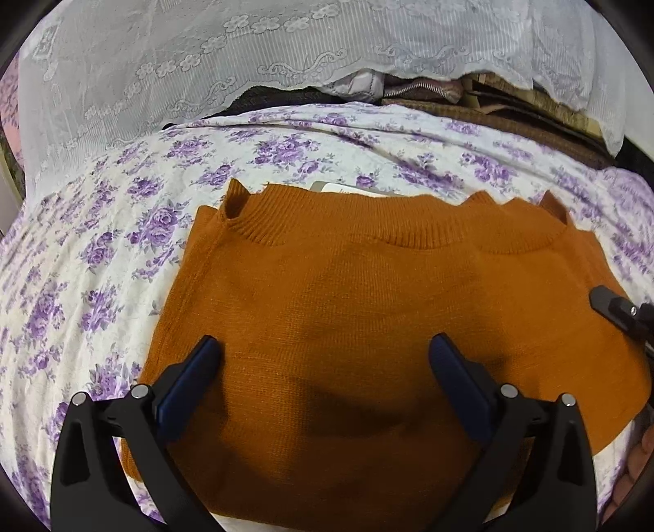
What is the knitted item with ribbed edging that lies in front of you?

It is a burnt-orange sweater.

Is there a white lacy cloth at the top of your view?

Yes, a white cloth with embroidered trim is at the top.

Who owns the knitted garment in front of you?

Can't tell from the photo.

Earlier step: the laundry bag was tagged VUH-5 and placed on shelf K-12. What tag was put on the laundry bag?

VUH-5

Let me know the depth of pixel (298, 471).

about 0.076 m

